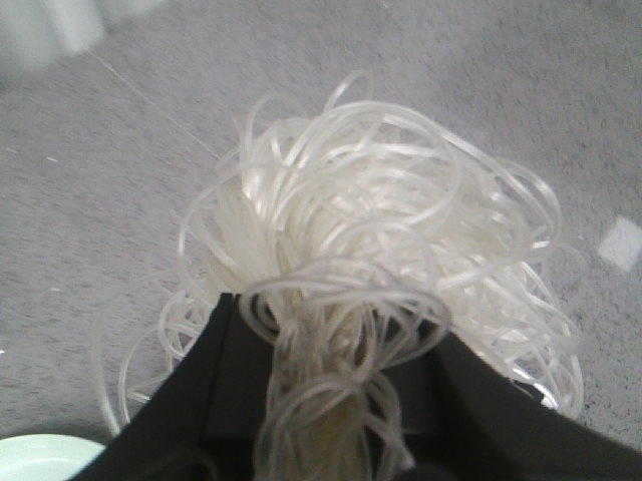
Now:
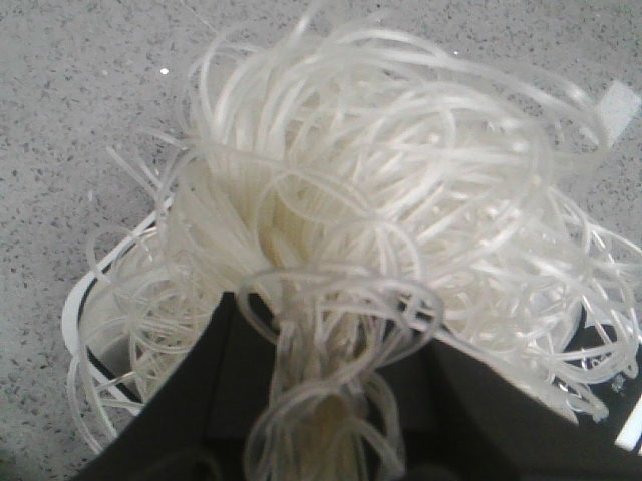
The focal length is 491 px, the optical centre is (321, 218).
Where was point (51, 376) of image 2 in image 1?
hidden
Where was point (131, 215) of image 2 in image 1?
hidden
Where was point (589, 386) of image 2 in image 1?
hidden
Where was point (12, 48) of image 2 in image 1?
[151, 212]
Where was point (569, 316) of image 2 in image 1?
hidden
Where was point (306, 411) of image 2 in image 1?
moved
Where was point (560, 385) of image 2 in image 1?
hidden
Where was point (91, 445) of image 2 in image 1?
hidden
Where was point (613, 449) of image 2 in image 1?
on the gripper
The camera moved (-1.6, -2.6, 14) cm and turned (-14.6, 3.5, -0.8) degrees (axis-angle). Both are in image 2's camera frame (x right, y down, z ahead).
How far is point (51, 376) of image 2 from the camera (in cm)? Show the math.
In image 1: hidden, so can't triangulate
Depth by eye ≈ 18.4 cm
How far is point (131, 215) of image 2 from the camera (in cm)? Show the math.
In image 1: hidden, so can't triangulate
Depth by eye ≈ 20.6 cm
